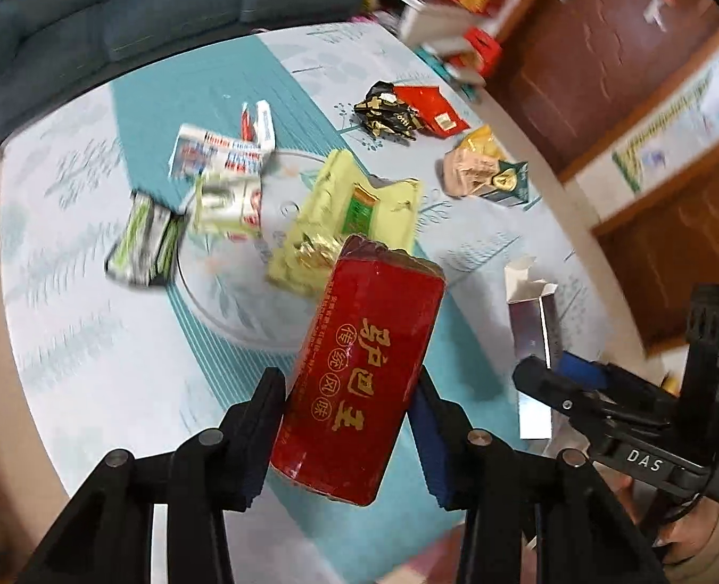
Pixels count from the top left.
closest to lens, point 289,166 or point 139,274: Point 139,274
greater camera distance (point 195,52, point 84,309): Point 195,52
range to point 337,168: 28.0cm
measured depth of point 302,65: 36.0cm
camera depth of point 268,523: 20.3cm
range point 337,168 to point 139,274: 19.7cm
